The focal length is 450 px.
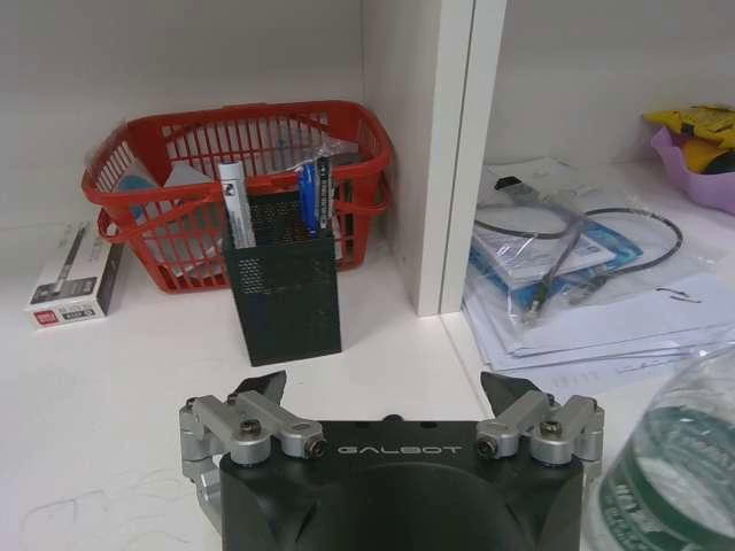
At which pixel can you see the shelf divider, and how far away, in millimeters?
(442, 149), 289 millimeters

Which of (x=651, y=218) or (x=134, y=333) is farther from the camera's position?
(x=651, y=218)

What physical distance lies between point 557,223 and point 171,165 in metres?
0.399

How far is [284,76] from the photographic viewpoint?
464mm

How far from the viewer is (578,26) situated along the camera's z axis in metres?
0.489

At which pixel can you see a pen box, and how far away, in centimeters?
(69, 276), 40.1 centimeters

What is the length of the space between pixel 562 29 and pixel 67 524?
2.014ft

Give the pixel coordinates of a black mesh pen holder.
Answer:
(283,276)

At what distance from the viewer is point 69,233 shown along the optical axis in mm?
457

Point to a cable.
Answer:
(559,262)

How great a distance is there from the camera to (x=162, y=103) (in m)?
0.458

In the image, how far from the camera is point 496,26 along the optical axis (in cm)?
24.9

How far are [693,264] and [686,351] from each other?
4.32 inches

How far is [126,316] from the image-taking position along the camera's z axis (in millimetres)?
391

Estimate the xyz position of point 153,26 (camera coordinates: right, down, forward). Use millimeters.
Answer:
(-195, -235, 416)

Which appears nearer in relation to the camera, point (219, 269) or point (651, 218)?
point (219, 269)

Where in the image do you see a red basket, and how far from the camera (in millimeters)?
[276, 181], 337 millimeters

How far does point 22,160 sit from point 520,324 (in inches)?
20.45

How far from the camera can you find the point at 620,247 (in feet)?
1.343

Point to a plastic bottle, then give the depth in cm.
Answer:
(666, 459), 18.3 cm

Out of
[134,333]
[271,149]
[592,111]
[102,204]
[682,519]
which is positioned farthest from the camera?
[592,111]

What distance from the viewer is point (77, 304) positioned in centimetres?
37.8

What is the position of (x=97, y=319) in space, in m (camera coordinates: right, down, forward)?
(-0.231, 0.036, 0.388)
